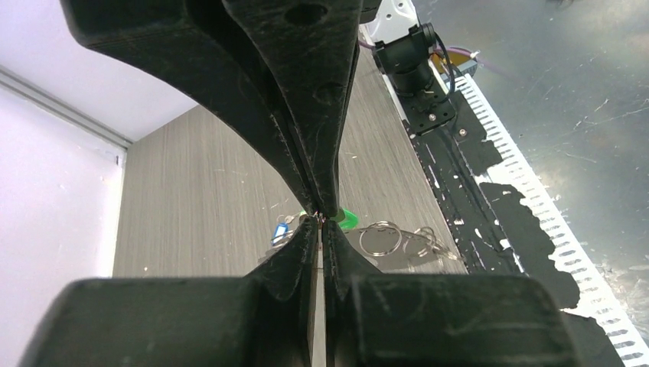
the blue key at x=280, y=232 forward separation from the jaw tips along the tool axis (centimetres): 22.8
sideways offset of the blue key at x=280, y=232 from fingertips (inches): 2.9 left
